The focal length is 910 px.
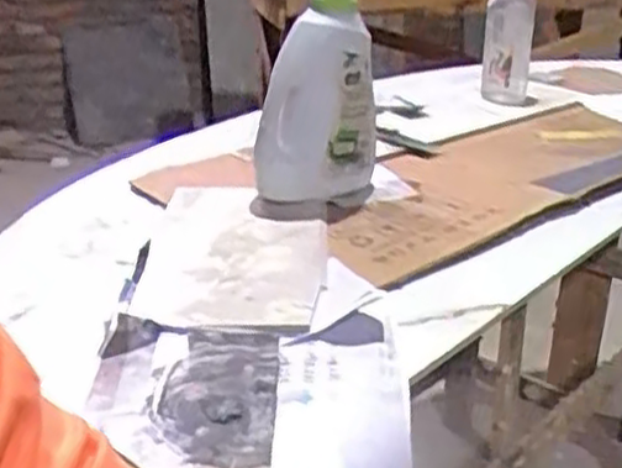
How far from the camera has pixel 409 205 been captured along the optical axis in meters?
1.10

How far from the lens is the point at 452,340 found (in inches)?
34.01

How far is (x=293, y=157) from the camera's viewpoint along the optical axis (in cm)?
105.4

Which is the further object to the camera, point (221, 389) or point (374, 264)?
point (374, 264)

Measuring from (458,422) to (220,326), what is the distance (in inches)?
48.43

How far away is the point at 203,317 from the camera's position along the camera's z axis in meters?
0.89

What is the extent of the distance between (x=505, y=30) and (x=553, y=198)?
326 mm

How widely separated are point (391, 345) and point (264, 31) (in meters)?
1.86

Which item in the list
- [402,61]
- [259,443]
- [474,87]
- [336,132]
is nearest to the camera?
[259,443]

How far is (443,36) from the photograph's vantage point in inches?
86.63

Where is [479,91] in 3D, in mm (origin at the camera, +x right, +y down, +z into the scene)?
(268, -226, 1448)

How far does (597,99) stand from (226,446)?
94.7 centimetres

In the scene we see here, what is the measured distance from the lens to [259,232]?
1.03m

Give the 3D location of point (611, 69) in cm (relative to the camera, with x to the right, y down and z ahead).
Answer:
(56.4, -30.8, 170.8)

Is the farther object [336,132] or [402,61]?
[402,61]

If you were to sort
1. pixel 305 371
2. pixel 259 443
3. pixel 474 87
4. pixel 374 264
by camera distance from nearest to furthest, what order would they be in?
pixel 259 443, pixel 305 371, pixel 374 264, pixel 474 87

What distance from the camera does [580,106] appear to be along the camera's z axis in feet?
4.68

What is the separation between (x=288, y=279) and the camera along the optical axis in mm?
936

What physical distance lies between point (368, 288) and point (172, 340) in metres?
0.20

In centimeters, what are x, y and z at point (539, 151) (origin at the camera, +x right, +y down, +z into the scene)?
(31.7, -11.4, 125.8)

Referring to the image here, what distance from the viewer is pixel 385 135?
124.6 cm

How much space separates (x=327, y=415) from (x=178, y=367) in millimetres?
146

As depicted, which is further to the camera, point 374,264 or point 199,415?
point 374,264
